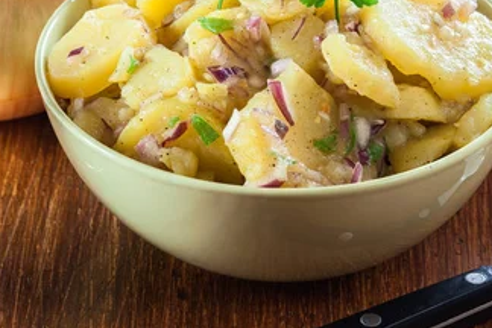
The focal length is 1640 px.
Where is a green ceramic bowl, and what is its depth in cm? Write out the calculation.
Position in the image: (283, 214)
Endpoints: (87, 182), (483, 178)
Size in pixels = √((483 - 87)² + (182 - 178)²) = 396 px
True size ≈ 12.5 cm
Depth = focal length × true size / size in pixels = 1640 × 12.5 / 396 = 51.8 cm
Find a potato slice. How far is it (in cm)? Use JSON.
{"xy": [439, 46], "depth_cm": 54.1}
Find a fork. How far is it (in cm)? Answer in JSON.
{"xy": [444, 313], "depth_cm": 53.0}
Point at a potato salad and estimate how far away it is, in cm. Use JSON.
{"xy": [280, 63], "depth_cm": 53.6}
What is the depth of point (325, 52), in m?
0.524
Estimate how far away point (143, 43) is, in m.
0.543
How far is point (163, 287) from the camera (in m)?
0.554
